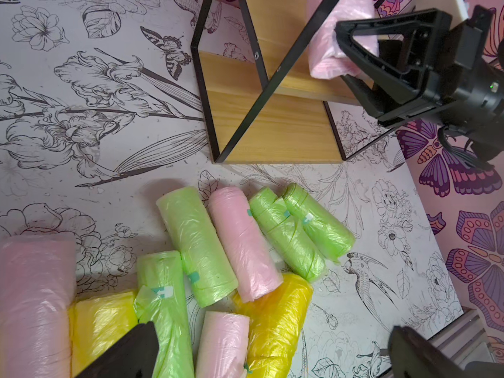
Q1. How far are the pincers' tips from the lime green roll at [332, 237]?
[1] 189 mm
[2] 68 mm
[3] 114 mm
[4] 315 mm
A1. [4] 315 mm

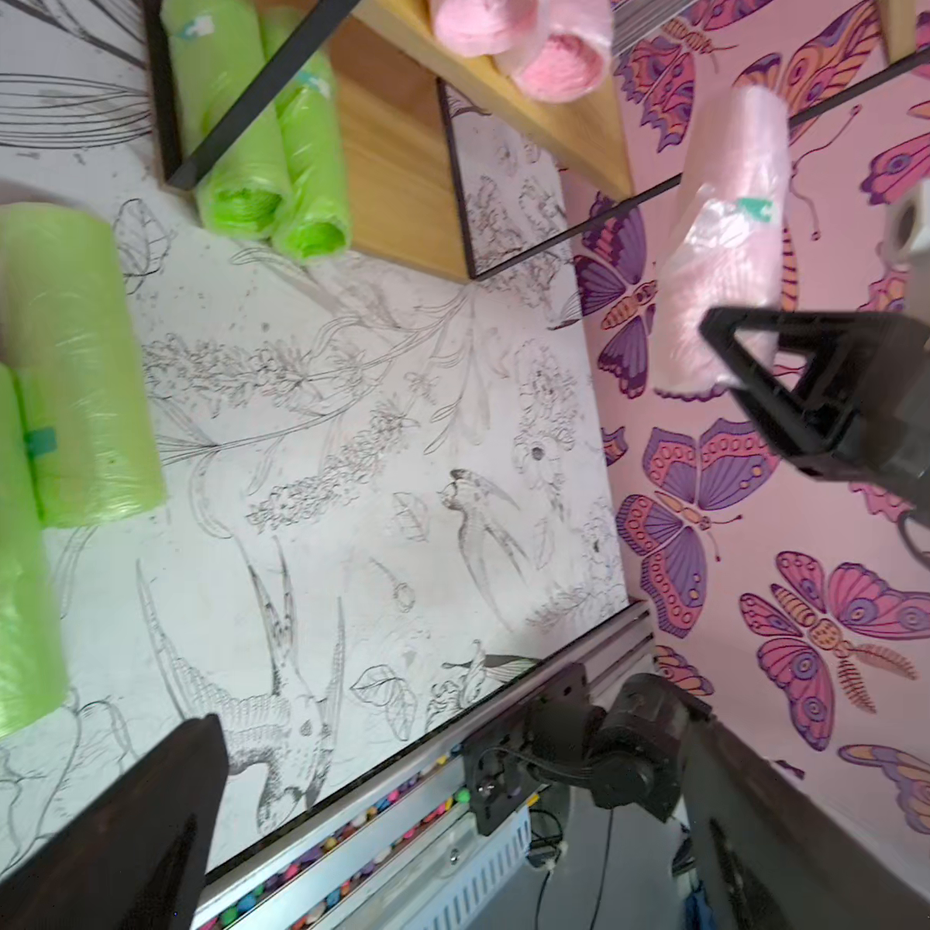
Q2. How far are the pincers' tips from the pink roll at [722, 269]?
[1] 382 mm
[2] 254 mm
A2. [2] 254 mm

